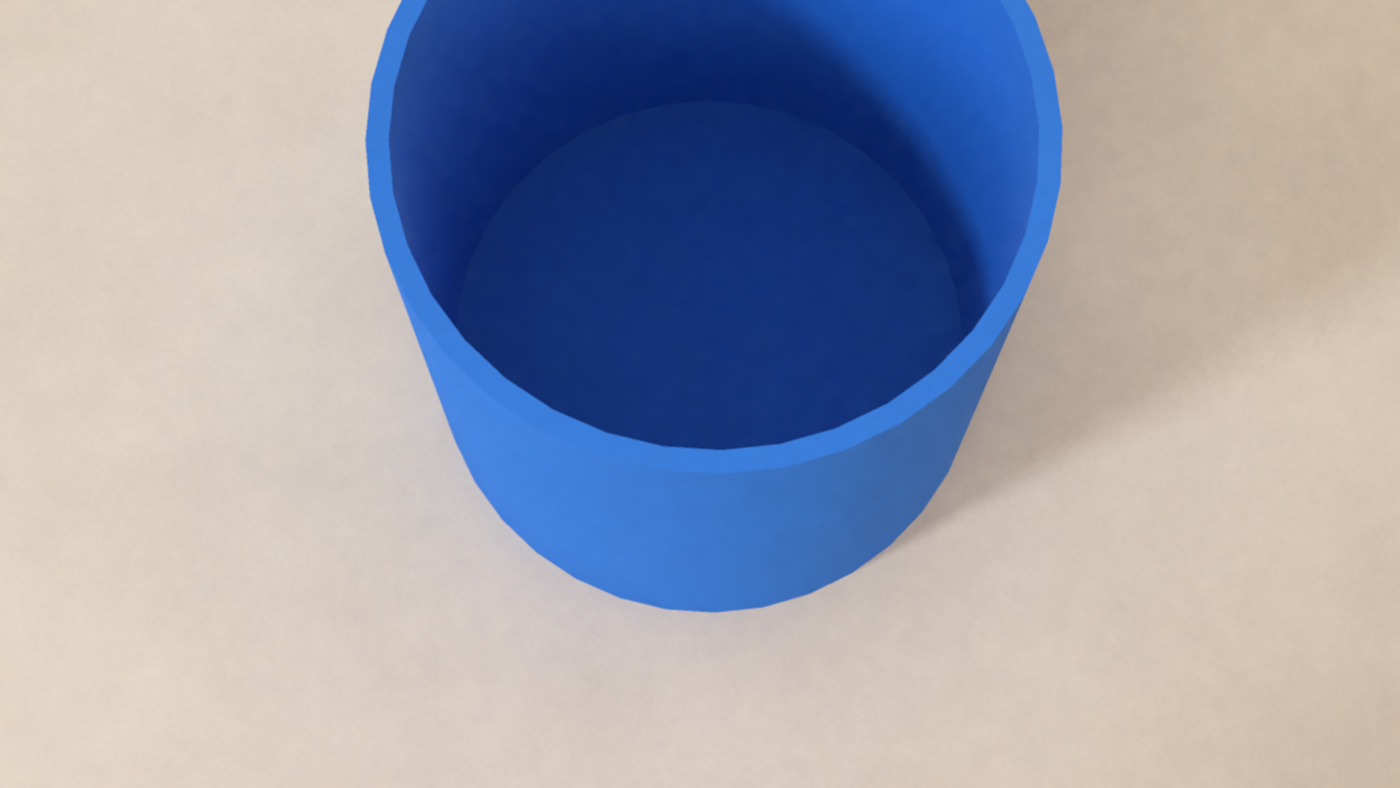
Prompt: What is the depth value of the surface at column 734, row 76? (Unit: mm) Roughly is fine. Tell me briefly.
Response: 425 mm, roughly.

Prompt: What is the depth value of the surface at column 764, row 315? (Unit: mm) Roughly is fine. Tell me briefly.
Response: 427 mm, roughly.

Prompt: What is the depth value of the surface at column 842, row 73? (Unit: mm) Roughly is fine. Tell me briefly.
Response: 409 mm, roughly.

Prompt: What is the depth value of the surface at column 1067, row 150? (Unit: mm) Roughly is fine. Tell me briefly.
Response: 439 mm, roughly.

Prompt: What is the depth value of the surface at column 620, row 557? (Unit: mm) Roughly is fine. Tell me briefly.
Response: 384 mm, roughly.

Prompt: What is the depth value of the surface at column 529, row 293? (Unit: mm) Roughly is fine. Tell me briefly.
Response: 428 mm, roughly.

